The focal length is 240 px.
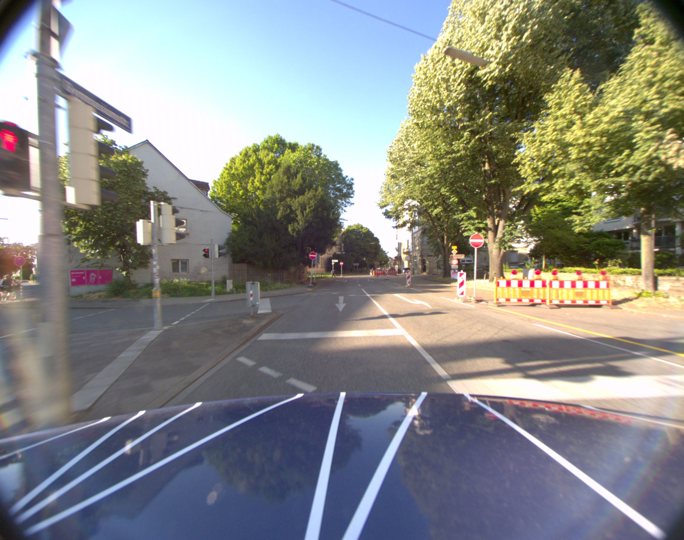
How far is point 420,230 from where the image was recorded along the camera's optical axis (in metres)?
46.0

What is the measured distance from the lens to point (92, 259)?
49.9 feet

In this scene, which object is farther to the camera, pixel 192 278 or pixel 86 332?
pixel 192 278

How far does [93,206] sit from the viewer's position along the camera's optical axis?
8.62 ft

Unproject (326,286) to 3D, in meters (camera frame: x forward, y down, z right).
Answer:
(22.44, 1.31, -1.57)

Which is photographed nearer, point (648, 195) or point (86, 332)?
point (86, 332)

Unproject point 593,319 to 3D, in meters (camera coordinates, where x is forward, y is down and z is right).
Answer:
(7.34, 1.44, 7.65)

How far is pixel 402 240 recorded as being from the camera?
188 feet

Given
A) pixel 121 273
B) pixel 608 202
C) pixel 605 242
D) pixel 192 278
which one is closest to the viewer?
pixel 608 202

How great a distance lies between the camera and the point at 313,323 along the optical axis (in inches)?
293

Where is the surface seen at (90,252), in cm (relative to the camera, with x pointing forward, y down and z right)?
(1422, -118, -1496)

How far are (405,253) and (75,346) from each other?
5564 centimetres

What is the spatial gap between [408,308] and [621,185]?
23.7 feet

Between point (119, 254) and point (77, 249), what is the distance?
2376 mm

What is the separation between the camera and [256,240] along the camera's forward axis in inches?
784

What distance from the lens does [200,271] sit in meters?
20.8

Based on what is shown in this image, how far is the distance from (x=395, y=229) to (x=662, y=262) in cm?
2210

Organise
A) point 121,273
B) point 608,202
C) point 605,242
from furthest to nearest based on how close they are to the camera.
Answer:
point 605,242
point 121,273
point 608,202

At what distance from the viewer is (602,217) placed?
1102cm

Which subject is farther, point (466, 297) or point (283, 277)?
point (283, 277)

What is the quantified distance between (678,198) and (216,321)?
15.6 m

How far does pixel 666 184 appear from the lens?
6819 mm

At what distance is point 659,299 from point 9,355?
18.7m
